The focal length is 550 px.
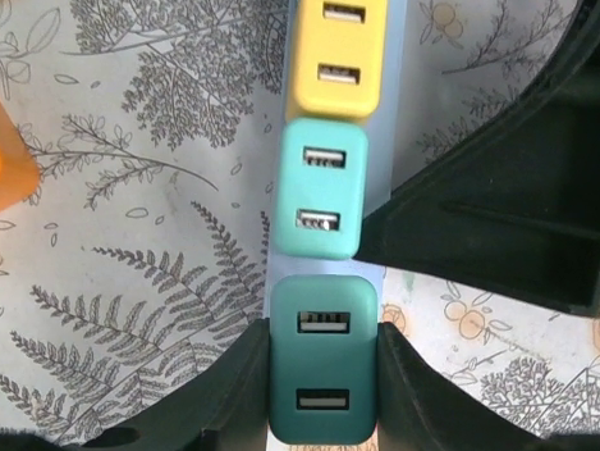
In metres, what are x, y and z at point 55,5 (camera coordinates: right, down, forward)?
(-0.096, -0.086, 0.228)

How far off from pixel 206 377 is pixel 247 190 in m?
0.136

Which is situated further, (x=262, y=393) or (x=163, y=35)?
(x=163, y=35)

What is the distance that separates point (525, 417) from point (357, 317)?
0.154 m

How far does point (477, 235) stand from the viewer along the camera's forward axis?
17.6 centimetres

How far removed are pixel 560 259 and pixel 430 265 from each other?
41mm

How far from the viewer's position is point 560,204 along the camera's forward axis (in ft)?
0.535

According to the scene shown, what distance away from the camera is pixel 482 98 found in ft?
0.787

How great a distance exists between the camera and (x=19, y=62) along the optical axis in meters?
0.226

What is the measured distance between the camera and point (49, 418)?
0.221 meters

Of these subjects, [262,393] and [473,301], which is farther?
[473,301]

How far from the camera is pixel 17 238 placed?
223 mm

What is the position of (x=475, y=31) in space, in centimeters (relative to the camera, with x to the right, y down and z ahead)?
(7.7, -8.4, 24.1)

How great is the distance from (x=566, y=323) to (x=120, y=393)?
19.5 cm

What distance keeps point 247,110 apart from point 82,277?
94 mm

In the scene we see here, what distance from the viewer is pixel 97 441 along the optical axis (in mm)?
73

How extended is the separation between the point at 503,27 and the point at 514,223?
0.115 m

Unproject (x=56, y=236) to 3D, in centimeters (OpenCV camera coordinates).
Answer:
(-9.6, 0.5, 22.4)

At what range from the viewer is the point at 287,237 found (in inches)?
6.22

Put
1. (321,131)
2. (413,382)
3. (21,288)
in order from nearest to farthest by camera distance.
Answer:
(413,382) → (321,131) → (21,288)

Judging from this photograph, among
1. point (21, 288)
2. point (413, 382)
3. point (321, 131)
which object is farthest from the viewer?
point (21, 288)

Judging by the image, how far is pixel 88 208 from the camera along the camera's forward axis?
225 millimetres
